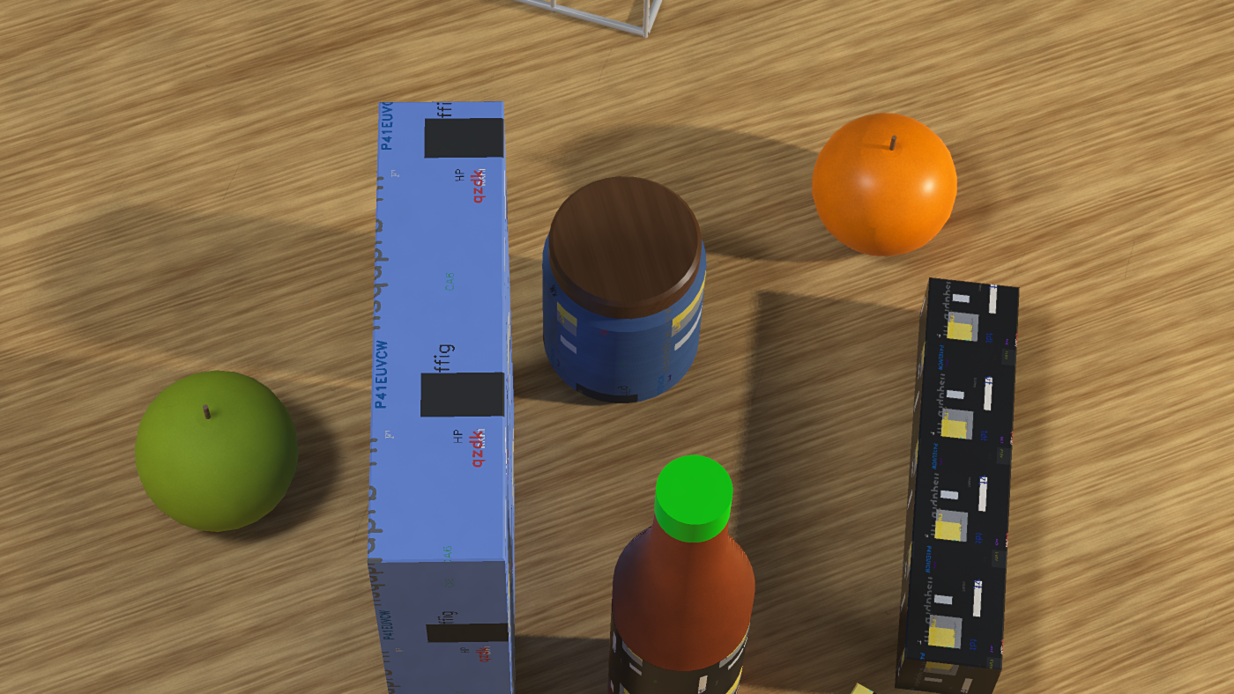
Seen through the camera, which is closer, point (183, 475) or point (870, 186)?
point (183, 475)

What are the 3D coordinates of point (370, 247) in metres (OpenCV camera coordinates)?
(-0.126, -0.051, 1.307)

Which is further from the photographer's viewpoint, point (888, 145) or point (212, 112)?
point (212, 112)

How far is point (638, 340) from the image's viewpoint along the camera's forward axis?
3.953 feet

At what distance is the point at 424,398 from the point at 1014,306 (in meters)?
0.40

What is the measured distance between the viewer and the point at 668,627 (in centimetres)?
104.9

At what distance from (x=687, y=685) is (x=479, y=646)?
123mm

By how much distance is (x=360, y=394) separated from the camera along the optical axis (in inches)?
49.86

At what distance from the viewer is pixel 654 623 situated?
3.447 ft

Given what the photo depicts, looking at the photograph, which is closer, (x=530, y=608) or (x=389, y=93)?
(x=530, y=608)

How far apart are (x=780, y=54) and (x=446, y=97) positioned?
18.1 cm

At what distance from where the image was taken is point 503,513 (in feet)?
3.09

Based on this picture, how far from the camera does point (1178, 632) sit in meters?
1.21

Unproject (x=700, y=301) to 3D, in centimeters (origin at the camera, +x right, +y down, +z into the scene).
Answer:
(4.0, -2.2, 122.4)

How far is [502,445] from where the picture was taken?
955 mm

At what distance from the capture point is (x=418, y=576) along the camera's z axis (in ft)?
3.10

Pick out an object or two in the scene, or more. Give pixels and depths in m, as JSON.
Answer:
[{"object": "jar", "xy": [622, 290], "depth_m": 1.184}]

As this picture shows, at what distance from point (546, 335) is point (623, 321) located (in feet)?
0.24
